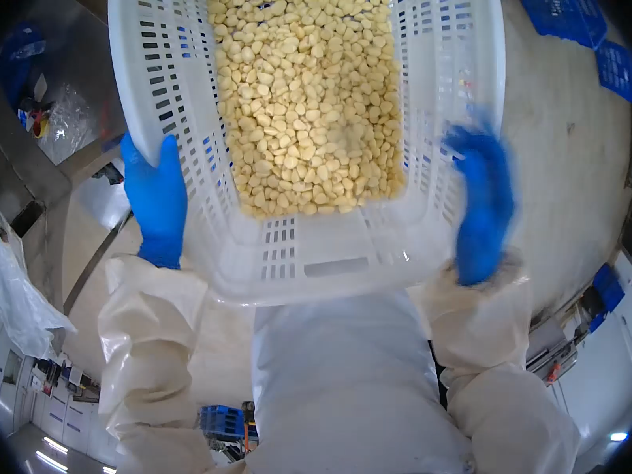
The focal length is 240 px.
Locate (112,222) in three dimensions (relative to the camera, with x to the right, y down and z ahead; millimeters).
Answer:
(-941, -71, 825)

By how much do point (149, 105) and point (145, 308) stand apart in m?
0.21

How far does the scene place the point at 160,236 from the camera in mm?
203

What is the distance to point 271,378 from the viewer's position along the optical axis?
378mm

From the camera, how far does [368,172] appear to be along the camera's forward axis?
1.520 ft

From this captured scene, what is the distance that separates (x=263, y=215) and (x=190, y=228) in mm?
226

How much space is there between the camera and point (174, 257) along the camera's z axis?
0.22 m

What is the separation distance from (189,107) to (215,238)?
0.21 metres

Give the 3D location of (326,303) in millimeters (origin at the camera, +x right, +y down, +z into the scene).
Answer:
(17, 108, 383)

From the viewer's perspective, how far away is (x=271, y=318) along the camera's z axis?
0.44m

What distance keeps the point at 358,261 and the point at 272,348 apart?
8.76 inches

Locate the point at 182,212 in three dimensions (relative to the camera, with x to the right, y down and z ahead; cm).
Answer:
(-13.7, -2.5, 22.1)

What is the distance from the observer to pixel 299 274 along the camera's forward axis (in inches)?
15.20

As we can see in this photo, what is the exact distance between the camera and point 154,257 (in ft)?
0.66

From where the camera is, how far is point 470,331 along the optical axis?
210mm

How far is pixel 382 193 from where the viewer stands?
502 mm

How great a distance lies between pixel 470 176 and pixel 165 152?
0.951 ft
